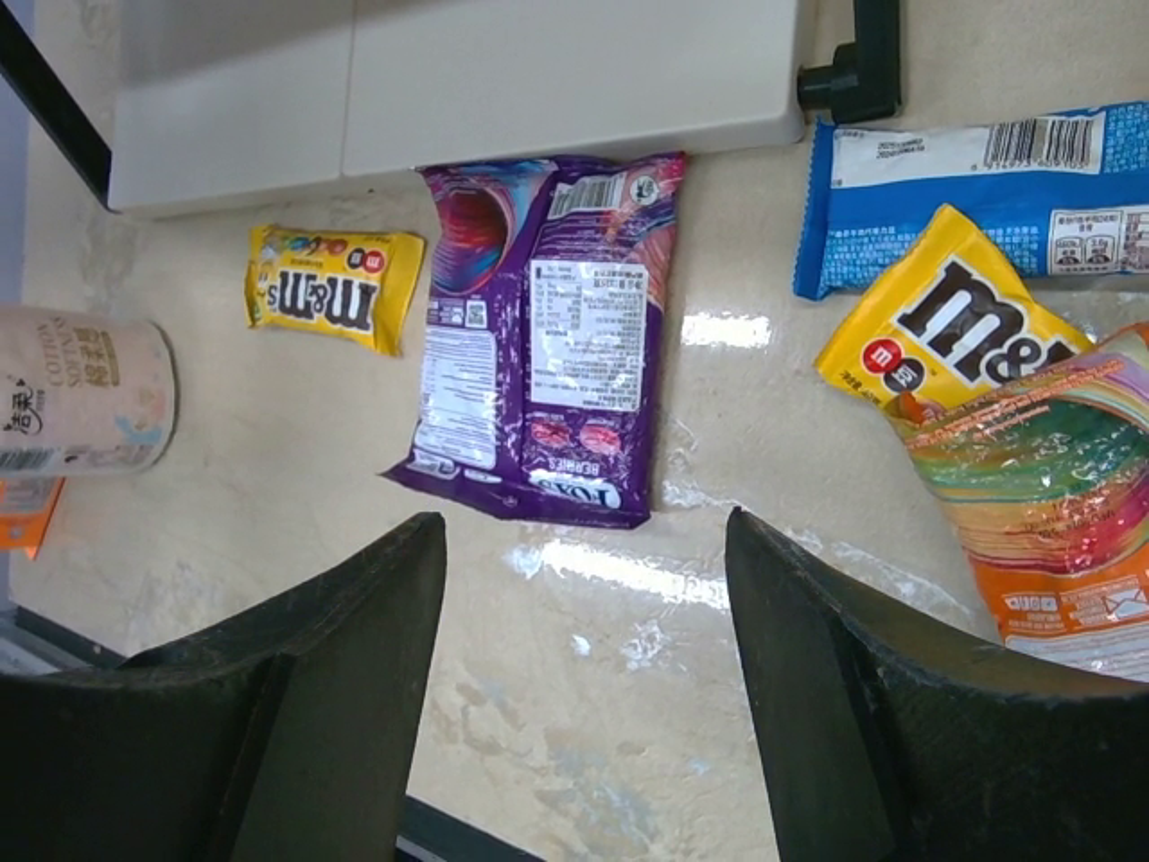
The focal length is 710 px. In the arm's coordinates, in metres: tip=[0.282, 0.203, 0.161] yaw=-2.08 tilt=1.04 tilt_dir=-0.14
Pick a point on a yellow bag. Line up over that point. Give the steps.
Yellow bag: at (329, 282)
Going straight down, the gripper lands at: (784, 507)
Offset right in the image: about -0.229 m
Offset up in the image: about 0.115 m
Image right, in the arm's axes = (cos(yaw), sin(yaw)) = (cos(-2.08), sin(-2.08)) = (-0.487, -0.873)
Image up, in the arm's axes = (-sin(yaw), cos(yaw)) = (0.873, -0.487)
Move = offset right * image right + offset up * image up = -0.229 * (-0.487, -0.873) + 0.115 * (0.873, -0.487) = (0.212, 0.144) m
Goal = tip + move = (0.282, 0.203) + (0.212, 0.144) = (0.494, 0.347) m
Distance to move = sqrt(0.212^2 + 0.144^2) = 0.256 m
Lined up already (within 0.02 m)? 0.256 >= 0.02, so no
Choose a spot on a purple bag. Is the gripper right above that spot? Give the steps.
Purple bag: at (552, 255)
Going straight down, the gripper lands at: (784, 507)
Offset right in the image: about -0.083 m
Offset up in the image: about 0.103 m
Image right, in the arm's axes = (cos(yaw), sin(yaw)) = (cos(-2.08), sin(-2.08)) = (-0.487, -0.873)
Image up, in the arm's axes = (-sin(yaw), cos(yaw)) = (0.873, -0.487)
Move = offset right * image right + offset up * image up = -0.083 * (-0.487, -0.873) + 0.103 * (0.873, -0.487) = (0.130, 0.022) m
Goal = tip + move = (0.282, 0.203) + (0.130, 0.022) = (0.412, 0.225) m
Distance to move = sqrt(0.130^2 + 0.022^2) = 0.132 m
Lined up (within 0.02 m)? 0.132 >= 0.02, so no
